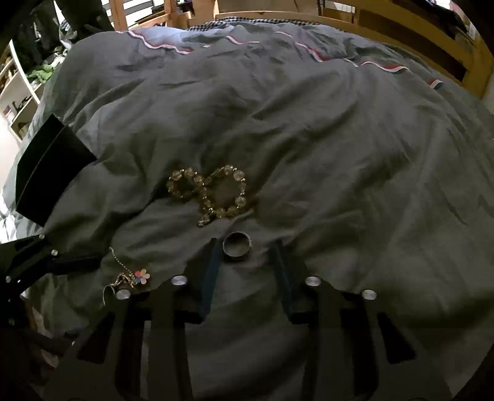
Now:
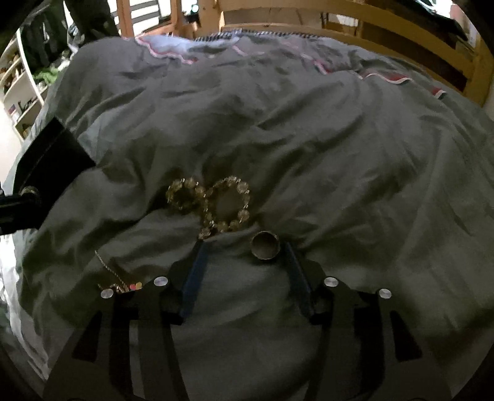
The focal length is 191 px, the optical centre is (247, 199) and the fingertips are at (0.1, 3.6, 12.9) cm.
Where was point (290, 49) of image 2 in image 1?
[285, 38]
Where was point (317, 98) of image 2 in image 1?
[312, 88]
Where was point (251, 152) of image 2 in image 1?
[246, 141]
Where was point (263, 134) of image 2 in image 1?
[258, 124]
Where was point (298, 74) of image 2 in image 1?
[293, 63]
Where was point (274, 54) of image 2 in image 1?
[268, 44]
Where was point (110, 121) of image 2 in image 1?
[108, 115]
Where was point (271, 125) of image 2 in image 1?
[266, 115]
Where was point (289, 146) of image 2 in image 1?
[284, 135]
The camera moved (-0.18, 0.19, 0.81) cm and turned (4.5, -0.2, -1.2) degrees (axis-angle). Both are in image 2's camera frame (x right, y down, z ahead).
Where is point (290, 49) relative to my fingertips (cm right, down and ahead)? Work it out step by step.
In image 1: (285, 38)
Lens distortion: too large to triangulate
Depth ≈ 20.0 cm
Right of the camera ≈ 6.1 cm
Down from the camera ≈ -20.8 cm
Offset = (right, down, depth) − fingertips = (6.1, -20.8, 20.0) − (0.1, 3.6, 12.9) = (6.0, -24.4, 7.1) cm
Between the fingers? no
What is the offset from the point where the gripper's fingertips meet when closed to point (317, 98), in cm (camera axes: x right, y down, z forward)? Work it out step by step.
In image 1: (312, 88)
Lens distortion: too large to triangulate
Depth ≈ 15.7 cm
Right of the camera ≈ 6.8 cm
Down from the camera ≈ -9.7 cm
Offset = (right, down, depth) − fingertips = (6.8, -9.7, 15.7) − (0.1, 3.6, 12.9) = (6.7, -13.3, 2.8) cm
Between the fingers? no
